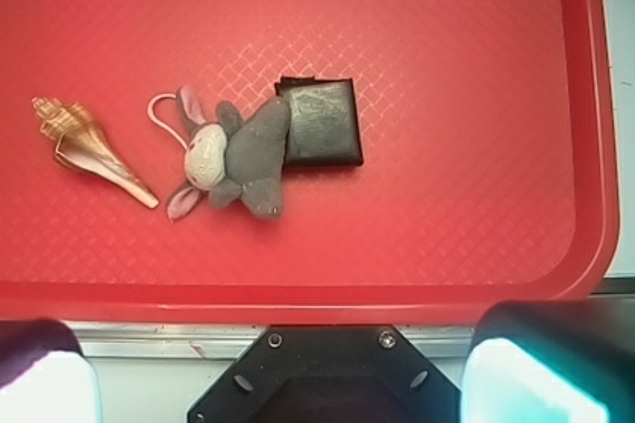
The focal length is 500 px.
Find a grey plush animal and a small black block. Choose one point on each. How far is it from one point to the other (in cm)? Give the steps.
Grey plush animal: pixel (234, 158), depth ≈ 25.3 cm
Small black block: pixel (320, 122), depth ≈ 27.0 cm
Gap in the image plane ≈ 5.0 cm
Depth gap = 27.0 − 25.3 = 1.7 cm
Total distance = √(gap in the image plane² + depth gap²) = √(5.0² + 1.7²) = 5.3 cm
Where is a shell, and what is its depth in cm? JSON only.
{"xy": [88, 146], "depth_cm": 27.5}
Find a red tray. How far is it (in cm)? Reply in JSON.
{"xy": [435, 28], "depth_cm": 30.0}
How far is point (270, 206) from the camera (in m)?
0.25
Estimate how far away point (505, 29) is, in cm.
30.0
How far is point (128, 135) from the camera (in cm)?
29.7
